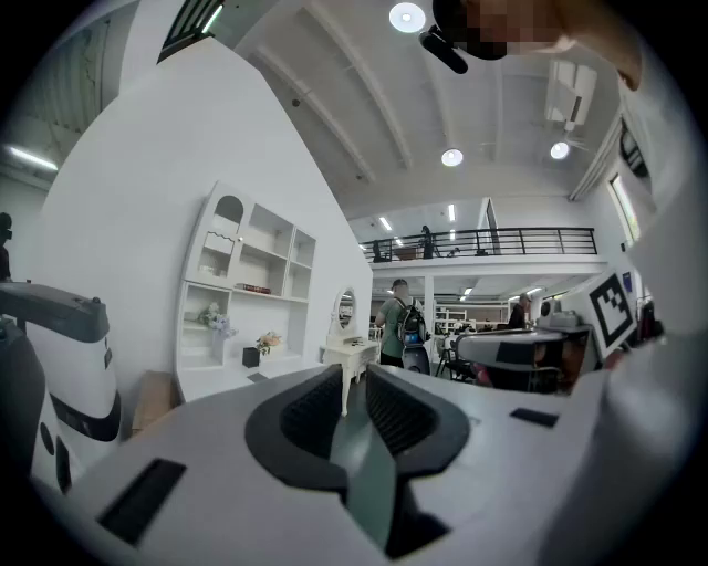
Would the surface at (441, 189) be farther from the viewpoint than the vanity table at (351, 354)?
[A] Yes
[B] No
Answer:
[A]
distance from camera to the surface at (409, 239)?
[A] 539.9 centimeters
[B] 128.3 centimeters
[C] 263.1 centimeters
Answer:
[A]
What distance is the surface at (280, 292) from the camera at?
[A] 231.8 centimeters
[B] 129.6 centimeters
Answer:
[B]
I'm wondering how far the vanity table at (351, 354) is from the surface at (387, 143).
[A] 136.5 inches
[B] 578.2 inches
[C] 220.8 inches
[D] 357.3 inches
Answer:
[C]
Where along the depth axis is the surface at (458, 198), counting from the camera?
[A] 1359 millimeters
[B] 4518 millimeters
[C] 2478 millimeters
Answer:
[B]
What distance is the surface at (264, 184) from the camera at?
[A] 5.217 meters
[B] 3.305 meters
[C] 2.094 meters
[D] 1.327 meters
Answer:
[D]
